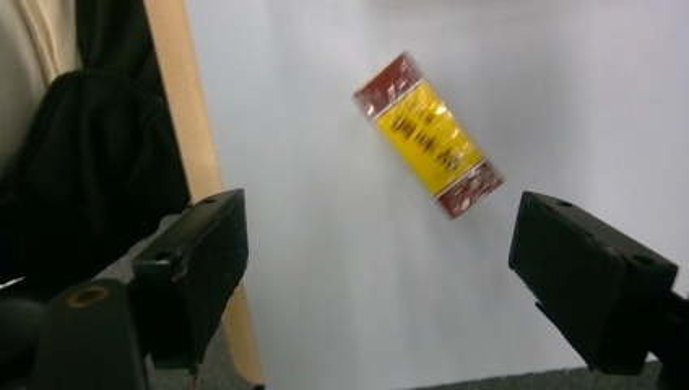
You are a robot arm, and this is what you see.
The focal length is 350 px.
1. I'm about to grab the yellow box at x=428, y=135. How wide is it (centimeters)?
Roughly 2.2 centimeters.
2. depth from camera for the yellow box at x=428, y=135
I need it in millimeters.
It's 125 millimeters away.
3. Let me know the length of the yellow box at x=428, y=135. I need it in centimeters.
Roughly 5.7 centimeters.
